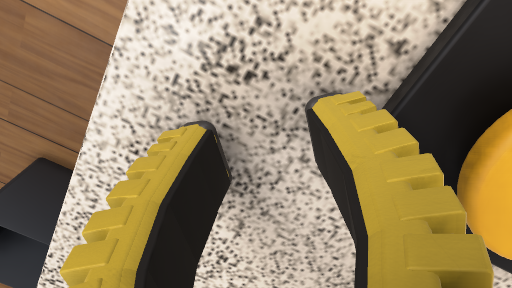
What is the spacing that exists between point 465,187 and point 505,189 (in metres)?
0.011

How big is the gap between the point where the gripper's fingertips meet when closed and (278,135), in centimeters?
2.0

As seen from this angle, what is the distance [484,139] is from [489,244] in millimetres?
40

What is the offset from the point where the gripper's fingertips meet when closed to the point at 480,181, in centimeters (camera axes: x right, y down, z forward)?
(6.7, 1.1, -2.2)

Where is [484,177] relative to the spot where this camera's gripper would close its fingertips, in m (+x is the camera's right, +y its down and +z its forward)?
(0.068, 0.009, -0.023)

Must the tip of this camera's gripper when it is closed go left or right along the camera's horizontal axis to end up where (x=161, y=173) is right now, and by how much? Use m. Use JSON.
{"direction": "left", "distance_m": 0.032}

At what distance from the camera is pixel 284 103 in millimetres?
152

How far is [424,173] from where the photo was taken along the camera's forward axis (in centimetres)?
8.3

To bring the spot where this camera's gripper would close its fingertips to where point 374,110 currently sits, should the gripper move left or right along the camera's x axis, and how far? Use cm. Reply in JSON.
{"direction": "right", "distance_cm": 3.3}

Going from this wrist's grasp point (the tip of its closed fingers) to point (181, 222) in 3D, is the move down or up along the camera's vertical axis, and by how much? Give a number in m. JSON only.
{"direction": "down", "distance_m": 0.021}

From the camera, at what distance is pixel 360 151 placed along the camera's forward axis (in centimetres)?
9.7

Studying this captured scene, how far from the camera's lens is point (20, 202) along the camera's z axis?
1121 mm

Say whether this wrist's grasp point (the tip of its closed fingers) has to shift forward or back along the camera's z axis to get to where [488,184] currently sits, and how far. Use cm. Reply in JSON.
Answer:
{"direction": "back", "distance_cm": 2.2}

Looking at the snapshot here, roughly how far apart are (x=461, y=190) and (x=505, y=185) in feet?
0.043

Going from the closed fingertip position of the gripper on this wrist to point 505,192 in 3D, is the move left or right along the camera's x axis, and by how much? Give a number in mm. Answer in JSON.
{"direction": "right", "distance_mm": 76}

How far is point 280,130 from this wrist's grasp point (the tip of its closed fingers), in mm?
20

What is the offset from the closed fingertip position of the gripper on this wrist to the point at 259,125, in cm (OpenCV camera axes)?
(-0.2, -0.9, 1.7)

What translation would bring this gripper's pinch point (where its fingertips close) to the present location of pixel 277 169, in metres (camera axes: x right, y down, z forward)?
(0.006, 0.010, 0.028)

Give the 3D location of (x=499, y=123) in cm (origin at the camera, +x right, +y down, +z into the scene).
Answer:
(7.6, -0.6, 11.6)

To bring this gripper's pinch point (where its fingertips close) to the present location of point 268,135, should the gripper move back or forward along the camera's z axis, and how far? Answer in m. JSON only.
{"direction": "forward", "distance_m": 0.019}
